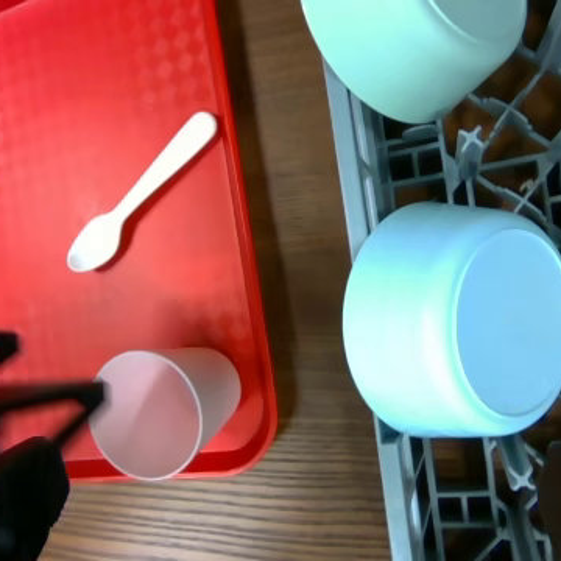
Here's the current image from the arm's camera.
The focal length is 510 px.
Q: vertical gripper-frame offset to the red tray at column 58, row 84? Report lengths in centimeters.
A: 4.6 cm up
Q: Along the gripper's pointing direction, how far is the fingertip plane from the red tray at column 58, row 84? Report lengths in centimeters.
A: 36.4 cm
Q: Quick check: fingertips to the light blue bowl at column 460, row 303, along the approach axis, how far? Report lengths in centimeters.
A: 10.4 cm
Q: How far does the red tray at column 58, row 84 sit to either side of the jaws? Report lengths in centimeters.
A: 19.7 cm left
